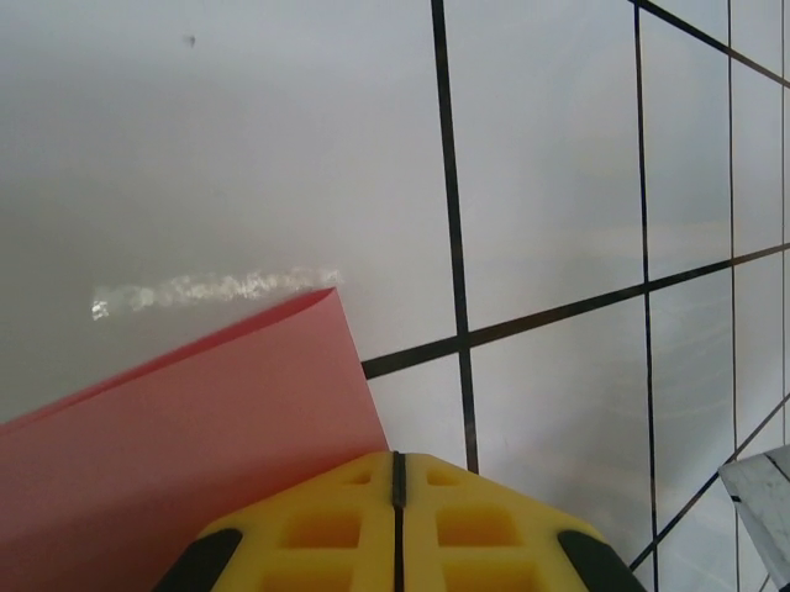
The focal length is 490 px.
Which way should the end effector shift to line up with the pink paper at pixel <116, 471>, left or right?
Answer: Left.
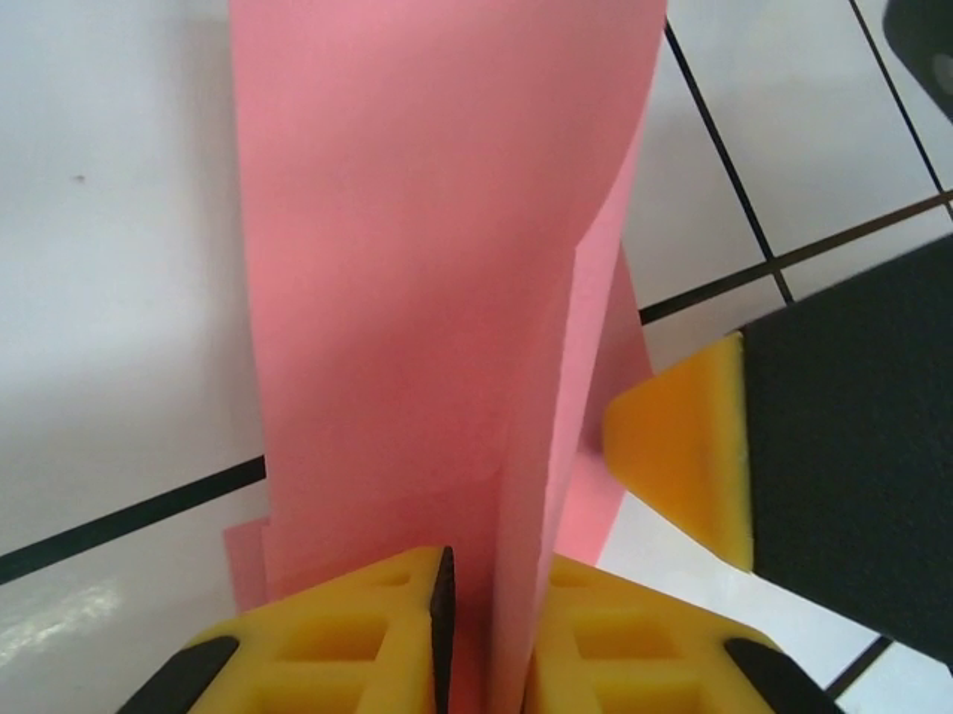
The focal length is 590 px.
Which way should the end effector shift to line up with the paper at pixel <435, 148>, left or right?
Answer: Left.
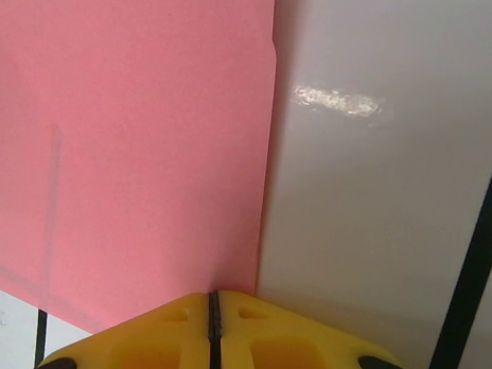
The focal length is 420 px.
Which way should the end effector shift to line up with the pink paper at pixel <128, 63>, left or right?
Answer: Left.
